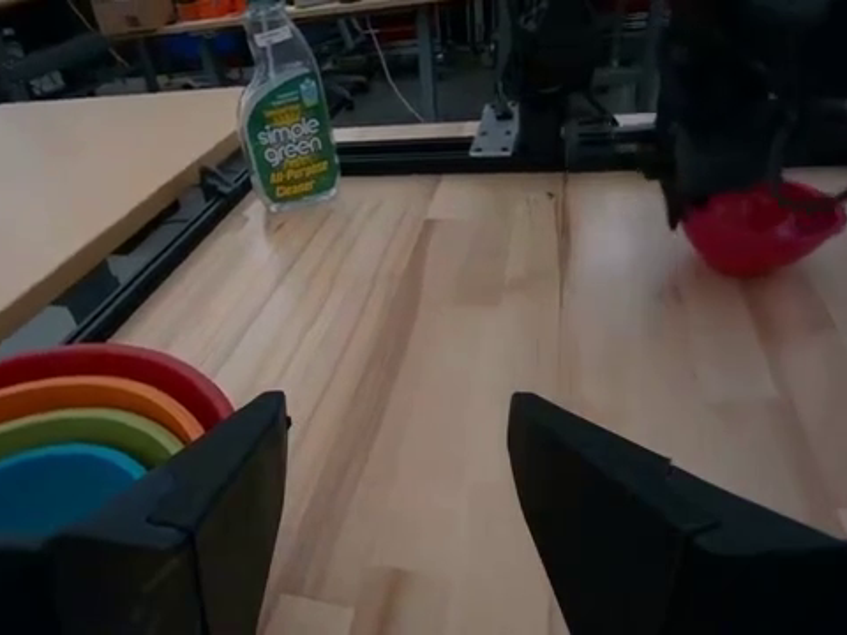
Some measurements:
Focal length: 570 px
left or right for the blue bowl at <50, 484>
Left!
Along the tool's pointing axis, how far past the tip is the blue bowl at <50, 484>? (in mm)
160 mm in the pointing direction.
